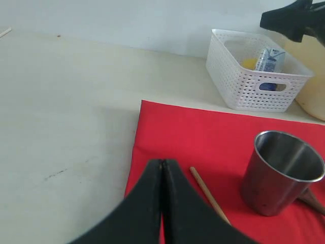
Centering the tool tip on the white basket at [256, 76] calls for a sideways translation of 0.16 m to the right.
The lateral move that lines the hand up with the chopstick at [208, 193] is 0.06 m to the right.
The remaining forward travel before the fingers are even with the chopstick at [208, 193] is 0.16 m.
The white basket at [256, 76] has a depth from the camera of 0.44 m.
